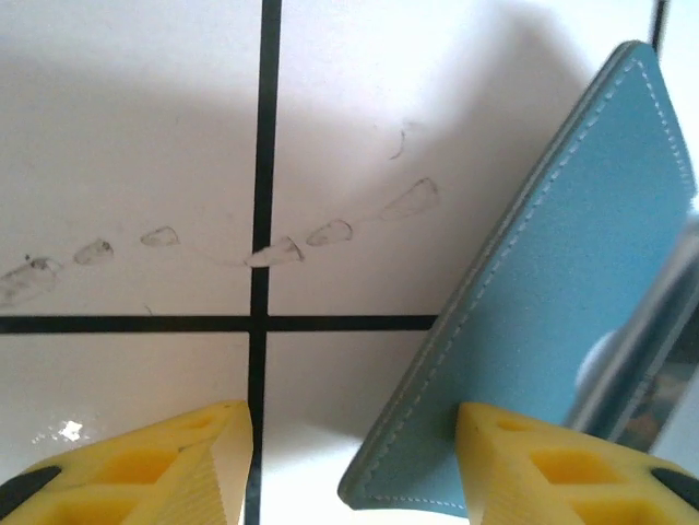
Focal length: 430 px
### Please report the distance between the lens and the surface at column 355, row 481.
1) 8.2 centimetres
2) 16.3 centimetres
1)

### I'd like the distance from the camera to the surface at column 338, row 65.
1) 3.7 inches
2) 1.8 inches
1)

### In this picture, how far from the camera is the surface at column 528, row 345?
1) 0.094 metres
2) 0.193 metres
1)

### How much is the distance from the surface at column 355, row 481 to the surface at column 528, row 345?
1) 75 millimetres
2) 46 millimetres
2)

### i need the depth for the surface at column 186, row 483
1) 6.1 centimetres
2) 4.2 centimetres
1)

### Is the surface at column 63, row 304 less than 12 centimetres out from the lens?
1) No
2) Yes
2)

